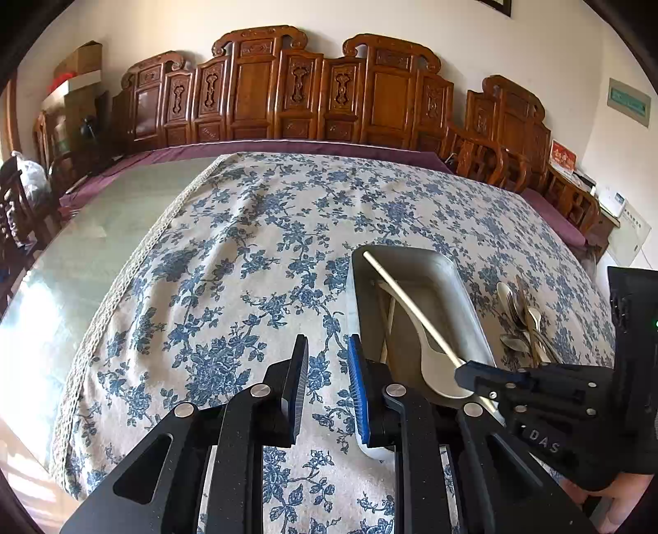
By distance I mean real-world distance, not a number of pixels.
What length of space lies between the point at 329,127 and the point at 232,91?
1.871ft

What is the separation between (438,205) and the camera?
1.598ft

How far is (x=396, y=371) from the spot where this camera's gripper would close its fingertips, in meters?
0.127

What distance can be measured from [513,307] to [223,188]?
54.1 cm

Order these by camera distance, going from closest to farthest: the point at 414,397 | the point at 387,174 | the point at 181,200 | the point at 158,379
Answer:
the point at 414,397
the point at 158,379
the point at 181,200
the point at 387,174

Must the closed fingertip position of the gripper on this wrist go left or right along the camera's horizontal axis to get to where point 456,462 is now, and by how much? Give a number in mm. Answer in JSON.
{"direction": "right", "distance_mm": 39}

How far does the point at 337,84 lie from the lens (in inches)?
38.94

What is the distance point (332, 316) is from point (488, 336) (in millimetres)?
194

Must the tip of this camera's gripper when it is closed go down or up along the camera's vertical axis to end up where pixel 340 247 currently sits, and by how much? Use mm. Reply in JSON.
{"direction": "up", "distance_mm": 80}

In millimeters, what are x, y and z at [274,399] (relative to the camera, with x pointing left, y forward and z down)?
(19, 78, 41)

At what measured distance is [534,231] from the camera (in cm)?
49.1

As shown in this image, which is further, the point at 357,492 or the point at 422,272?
the point at 422,272

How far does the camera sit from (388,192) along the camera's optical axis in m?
0.499

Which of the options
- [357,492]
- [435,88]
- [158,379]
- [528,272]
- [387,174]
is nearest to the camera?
[357,492]

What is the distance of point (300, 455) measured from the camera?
0.544ft

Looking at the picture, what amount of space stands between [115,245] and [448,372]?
523 mm

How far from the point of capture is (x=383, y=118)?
108.0 cm

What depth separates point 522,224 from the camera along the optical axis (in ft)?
1.656

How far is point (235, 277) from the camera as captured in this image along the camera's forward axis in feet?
0.971

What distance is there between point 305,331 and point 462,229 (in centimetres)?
36.4

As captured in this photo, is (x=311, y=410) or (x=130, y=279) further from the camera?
(x=130, y=279)

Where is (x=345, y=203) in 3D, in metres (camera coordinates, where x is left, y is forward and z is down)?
(-0.030, 0.445, -0.138)

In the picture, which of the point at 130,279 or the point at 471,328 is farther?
the point at 130,279

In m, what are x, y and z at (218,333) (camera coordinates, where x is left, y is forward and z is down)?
(0.113, 0.240, 0.055)

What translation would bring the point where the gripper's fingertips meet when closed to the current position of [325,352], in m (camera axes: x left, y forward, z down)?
(0.003, 0.107, 0.035)

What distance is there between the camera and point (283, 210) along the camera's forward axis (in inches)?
16.18

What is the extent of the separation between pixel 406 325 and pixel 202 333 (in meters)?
0.218
